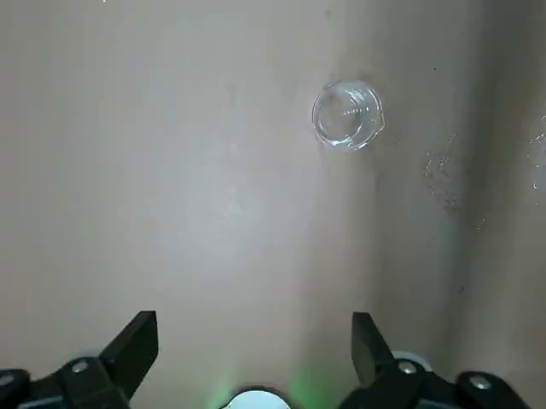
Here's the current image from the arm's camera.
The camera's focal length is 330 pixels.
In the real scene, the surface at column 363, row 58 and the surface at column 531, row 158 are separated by 32.6cm, point to point.
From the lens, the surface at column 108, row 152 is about 59.3cm away.
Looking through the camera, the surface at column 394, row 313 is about 63.7cm away.
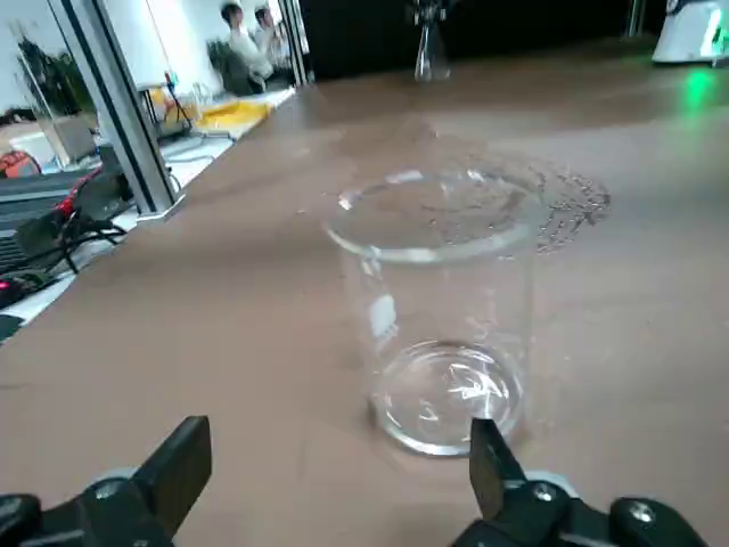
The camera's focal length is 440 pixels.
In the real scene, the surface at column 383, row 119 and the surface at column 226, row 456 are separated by 81.4cm, point to point.
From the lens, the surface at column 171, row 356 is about 32.7cm away.
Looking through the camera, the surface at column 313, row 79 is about 162.8cm away.
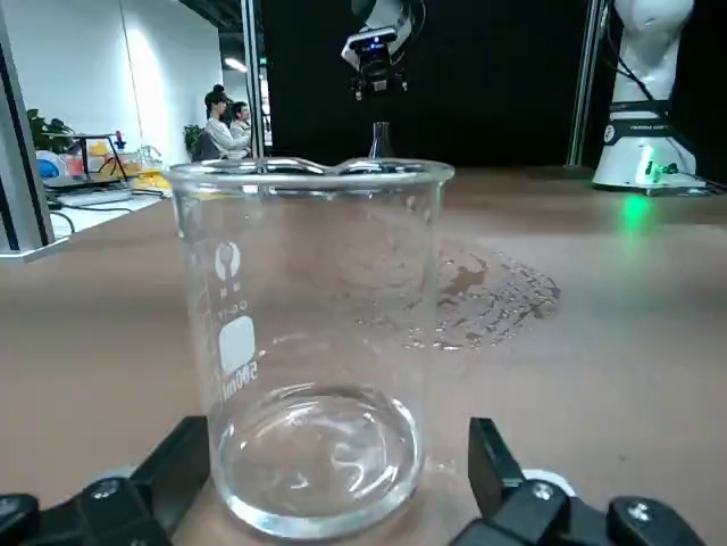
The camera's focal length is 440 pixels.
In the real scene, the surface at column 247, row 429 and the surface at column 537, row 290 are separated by 28.9cm, point to point.
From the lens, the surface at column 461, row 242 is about 53.1cm away.
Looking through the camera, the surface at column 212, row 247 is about 17.5cm away.
